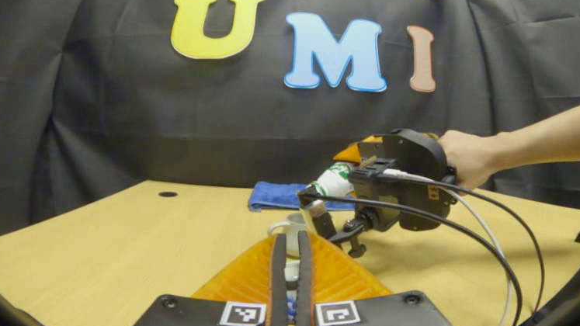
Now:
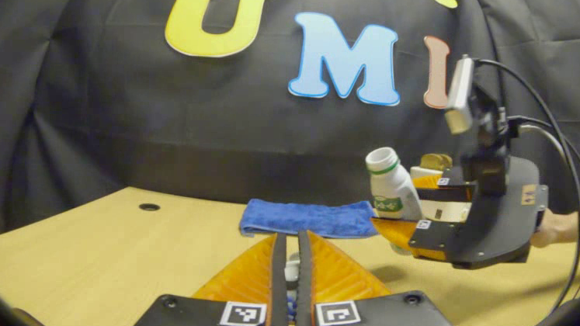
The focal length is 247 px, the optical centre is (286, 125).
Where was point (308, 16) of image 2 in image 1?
[298, 16]
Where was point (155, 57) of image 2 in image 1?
[163, 61]
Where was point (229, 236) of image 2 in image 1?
[239, 213]
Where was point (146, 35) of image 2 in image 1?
[153, 42]
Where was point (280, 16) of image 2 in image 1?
[273, 18]
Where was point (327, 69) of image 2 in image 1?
[317, 62]
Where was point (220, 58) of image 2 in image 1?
[221, 59]
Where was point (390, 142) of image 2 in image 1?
[381, 124]
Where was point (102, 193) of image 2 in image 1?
[120, 188]
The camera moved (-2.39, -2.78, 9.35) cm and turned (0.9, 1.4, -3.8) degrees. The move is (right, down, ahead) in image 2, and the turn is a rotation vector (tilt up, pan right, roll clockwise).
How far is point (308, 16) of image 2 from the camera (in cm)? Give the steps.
Match in image 1: (298, 16)
Lens distortion: too large to triangulate
Estimated depth ≈ 77.8 cm
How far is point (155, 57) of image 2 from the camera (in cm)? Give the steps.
Match in image 1: (163, 61)
Lens distortion: too large to triangulate
Estimated depth ≈ 69.4 cm
